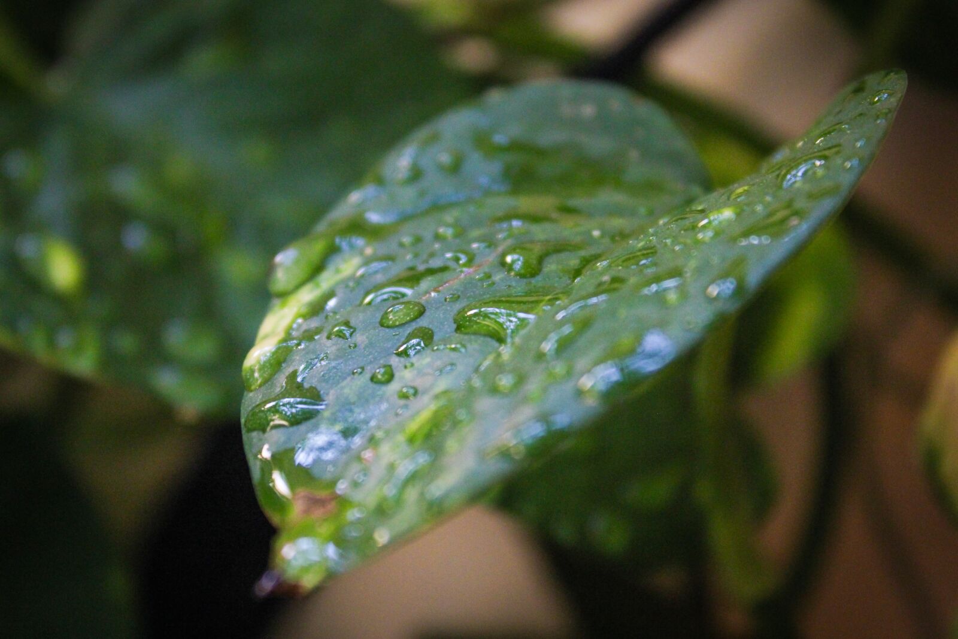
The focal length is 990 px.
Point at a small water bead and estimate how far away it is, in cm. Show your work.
Pixel: (501, 315)
Edge pixels: (456, 327), (560, 298)
Size in pixels = sqrt((560 - 456)**2 + (327 - 298)**2) = 108 px
Real size ~ 1.0 cm
Depth = focal length * real size / size in pixels = 990 * 1.0 / 108 = 9.2 cm
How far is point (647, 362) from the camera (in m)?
0.071
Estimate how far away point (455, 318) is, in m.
0.094
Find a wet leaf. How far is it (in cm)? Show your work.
Pixel: (511, 302)
Edge pixels: (252, 469), (894, 72)
Size in pixels = sqrt((894 - 252)**2 + (469 - 72)**2) = 755 px
Real size ~ 6.9 cm
Depth = focal length * real size / size in pixels = 990 * 6.9 / 755 = 9.0 cm
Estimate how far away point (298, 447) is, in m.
0.084
